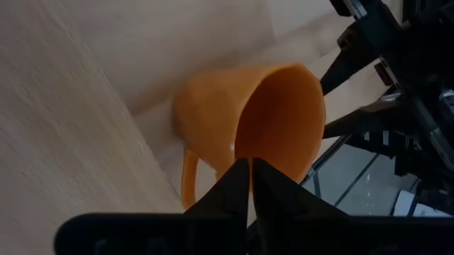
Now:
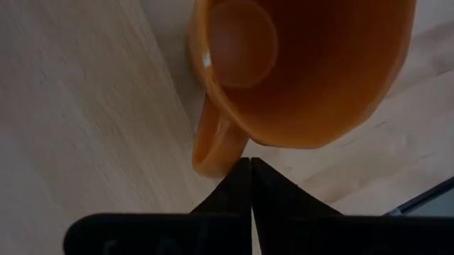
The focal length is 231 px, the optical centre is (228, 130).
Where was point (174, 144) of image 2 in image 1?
[113, 130]
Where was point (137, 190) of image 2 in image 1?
[81, 183]
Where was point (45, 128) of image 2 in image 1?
out of view
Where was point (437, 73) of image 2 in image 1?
[320, 52]
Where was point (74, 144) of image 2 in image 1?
out of view
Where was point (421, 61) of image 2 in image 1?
[309, 43]
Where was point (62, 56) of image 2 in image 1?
out of view
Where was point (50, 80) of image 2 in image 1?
out of view
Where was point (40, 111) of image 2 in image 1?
out of view
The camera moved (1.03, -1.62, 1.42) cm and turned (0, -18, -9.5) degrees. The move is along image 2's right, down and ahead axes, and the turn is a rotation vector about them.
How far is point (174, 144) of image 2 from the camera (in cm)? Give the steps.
Match in image 1: (113, 130)
Lens distortion: small
With the camera's turn undone = (113, 130) rotated by (0, 18, 9.5) degrees = (195, 118)
Disparity in y = 118 - 144 = -26 px
Pixels from centre = 118 - 130 = -12 px
Depth = (focal length * move down - pixels from centre * move ahead) / disparity = (231 * (-1.62) - (-12) * 1.42) / (-26) = (-374.22 - (-17.04)) / (-26) = -357.18 / (-26) = 13.7 cm
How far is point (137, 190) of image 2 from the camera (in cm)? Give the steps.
Match in image 1: (81, 183)
Lens distortion: small
With the camera's turn undone = (81, 183) rotated by (0, 18, 9.5) degrees = (163, 160)
Disparity in y = 160 - 190 = -30 px
Pixels from centre = 160 - 130 = 30 px
Depth = (focal length * move down - pixels from centre * move ahead) / disparity = (231 * (-1.62) - 30 * 1.42) / (-30) = (-374.22 - 42.6) / (-30) = -416.82 / (-30) = 13.9 cm
